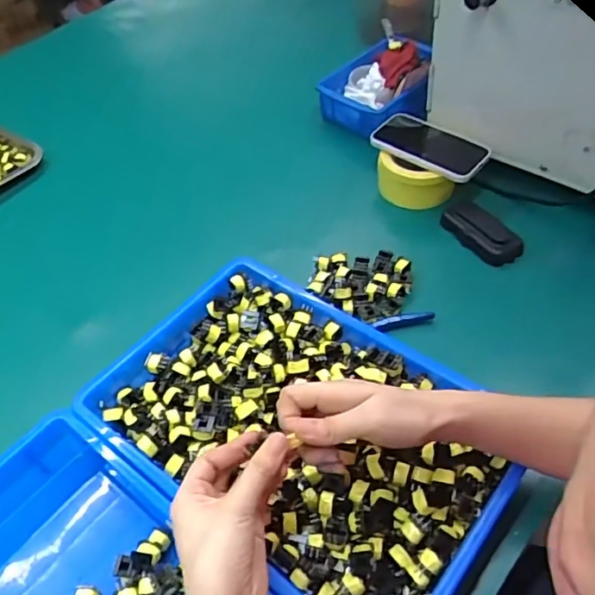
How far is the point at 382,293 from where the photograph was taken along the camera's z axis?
0.67 meters

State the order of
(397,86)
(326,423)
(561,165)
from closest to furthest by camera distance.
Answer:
(326,423) < (561,165) < (397,86)

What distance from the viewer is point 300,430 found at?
1.324ft

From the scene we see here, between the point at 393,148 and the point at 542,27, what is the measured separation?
21.8 cm

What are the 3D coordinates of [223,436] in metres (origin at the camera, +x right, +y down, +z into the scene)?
(-0.067, 0.126, 0.521)

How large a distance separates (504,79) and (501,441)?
481mm

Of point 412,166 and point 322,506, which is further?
point 412,166

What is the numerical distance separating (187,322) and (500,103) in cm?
48.2

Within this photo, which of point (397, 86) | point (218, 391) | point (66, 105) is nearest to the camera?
point (218, 391)

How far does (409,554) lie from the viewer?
1.495ft

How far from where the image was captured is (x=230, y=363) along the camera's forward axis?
0.58 m

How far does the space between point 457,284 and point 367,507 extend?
318 mm

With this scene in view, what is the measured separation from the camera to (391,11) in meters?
1.02

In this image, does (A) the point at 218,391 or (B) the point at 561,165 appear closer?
(A) the point at 218,391

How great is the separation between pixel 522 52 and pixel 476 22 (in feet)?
0.22

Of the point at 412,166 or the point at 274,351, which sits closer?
the point at 274,351

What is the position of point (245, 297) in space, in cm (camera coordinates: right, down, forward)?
(-5.7, 0.0, 63.0)

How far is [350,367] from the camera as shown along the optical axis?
554mm

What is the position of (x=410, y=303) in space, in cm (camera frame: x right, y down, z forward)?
(13.0, 0.7, 65.8)

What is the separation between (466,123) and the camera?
2.527 ft

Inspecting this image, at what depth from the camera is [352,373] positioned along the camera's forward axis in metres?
0.55

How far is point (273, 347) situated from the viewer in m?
0.58

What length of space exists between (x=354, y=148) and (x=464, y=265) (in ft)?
1.15
